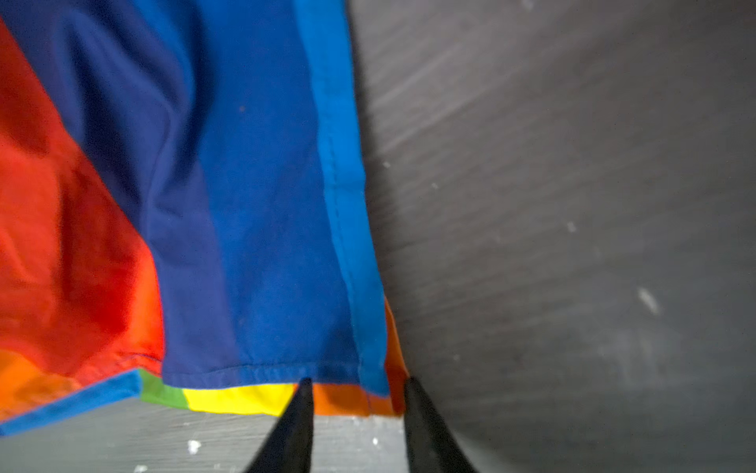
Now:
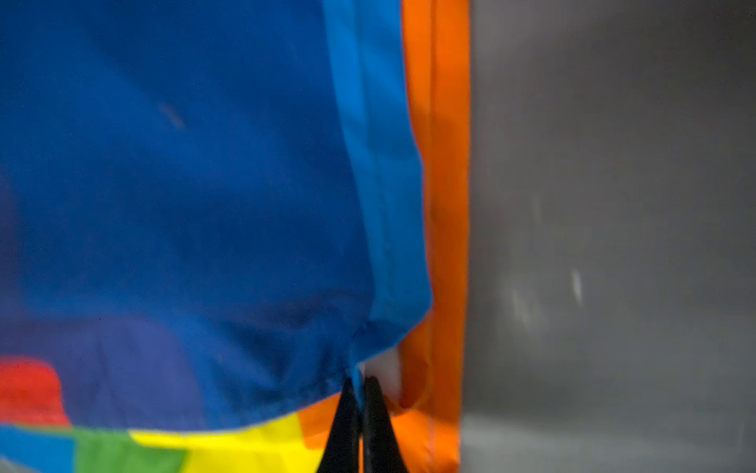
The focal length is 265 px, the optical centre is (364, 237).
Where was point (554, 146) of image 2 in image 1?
[569, 153]
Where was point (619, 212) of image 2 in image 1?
[669, 200]
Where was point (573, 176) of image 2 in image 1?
[600, 176]
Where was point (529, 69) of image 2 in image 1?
[521, 97]
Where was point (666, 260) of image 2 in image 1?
out of view
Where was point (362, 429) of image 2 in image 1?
on the gripper
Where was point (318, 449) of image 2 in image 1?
out of view
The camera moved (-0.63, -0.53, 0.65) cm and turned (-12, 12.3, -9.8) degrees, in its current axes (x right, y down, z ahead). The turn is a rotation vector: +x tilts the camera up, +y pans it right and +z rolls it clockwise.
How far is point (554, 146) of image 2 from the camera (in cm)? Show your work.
Same point in image 1: (569, 153)
Lens distortion: small
Corrected for the turn = (569, 153) rotated by (12, -12.3, 9.8) degrees = (515, 134)
Parallax in x = 515 - 554 = -39 px
Pixels from centre = 515 - 364 = 151 px
Depth = (focal length · move right - pixels from centre · move ahead) / parallax = (265 · (-0.63) - 151 · 0.65) / (-39) = (-166.95 - 98.15) / (-39) = -265.1 / (-39) = 6.8 cm
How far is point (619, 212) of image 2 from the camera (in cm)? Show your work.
Same point in image 1: (669, 200)
Lens distortion: small
Corrected for the turn = (669, 200) rotated by (12, -12.3, 9.8) degrees = (573, 195)
Parallax in x = 573 - 619 = -46 px
Pixels from centre = 573 - 364 = 209 px
Depth = (focal length · move right - pixels from centre · move ahead) / parallax = (265 · (-0.63) - 209 · 0.65) / (-46) = (-166.95 - 135.85) / (-46) = -302.8 / (-46) = 6.6 cm
